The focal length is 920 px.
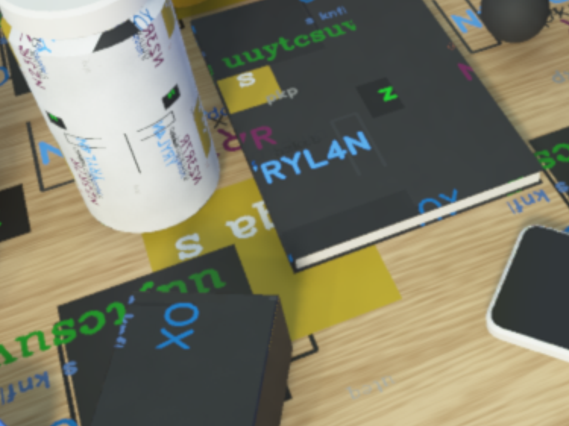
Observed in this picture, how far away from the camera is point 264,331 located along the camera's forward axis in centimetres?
39.5

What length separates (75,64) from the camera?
40.4 cm

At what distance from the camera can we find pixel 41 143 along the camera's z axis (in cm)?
55.5

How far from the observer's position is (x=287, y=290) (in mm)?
463

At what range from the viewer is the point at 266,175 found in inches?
19.62

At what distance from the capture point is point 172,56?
431 mm

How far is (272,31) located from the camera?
0.575 m

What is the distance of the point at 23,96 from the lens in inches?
23.00

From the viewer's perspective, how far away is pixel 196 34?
0.584 metres
